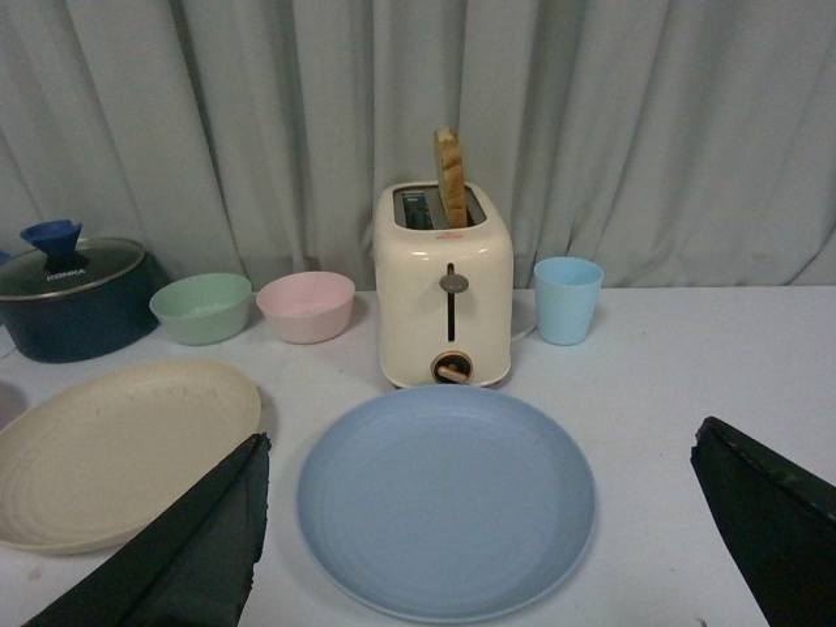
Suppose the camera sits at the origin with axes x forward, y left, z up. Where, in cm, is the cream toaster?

(44.4, -2.3, 3.4)

